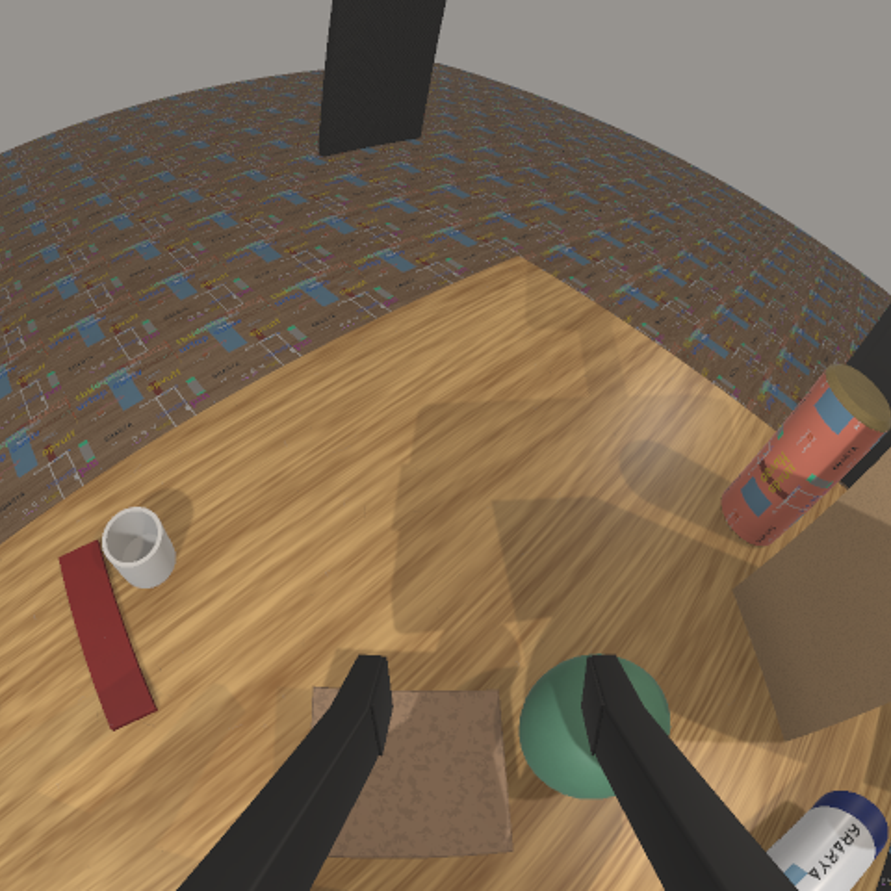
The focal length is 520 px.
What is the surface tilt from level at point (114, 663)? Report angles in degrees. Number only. 0
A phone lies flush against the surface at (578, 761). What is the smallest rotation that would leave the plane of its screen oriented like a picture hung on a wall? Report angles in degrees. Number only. 41
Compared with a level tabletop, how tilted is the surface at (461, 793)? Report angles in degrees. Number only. 0
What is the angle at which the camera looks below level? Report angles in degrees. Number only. 50
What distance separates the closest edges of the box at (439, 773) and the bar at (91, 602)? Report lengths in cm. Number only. 8
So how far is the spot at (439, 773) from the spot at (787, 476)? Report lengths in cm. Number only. 25
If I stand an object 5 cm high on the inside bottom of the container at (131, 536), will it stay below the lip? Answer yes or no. No.
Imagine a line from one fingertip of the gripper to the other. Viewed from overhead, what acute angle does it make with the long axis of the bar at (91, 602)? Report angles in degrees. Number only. 52
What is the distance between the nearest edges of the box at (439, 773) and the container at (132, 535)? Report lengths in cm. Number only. 10
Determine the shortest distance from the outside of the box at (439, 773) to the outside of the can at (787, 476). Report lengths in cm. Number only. 21
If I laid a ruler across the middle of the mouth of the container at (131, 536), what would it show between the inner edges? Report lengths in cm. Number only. 3
